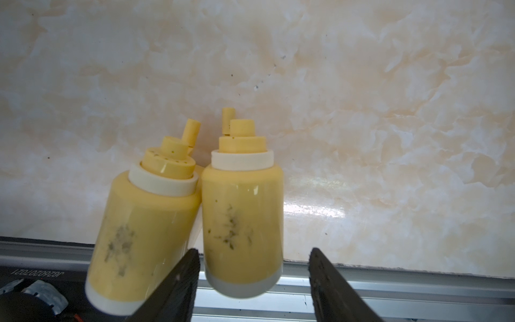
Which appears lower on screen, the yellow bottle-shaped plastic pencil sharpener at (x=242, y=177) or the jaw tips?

The jaw tips.

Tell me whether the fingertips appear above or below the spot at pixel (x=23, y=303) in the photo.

Above.

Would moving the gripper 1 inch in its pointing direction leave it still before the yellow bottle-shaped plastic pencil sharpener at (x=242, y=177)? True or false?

False.

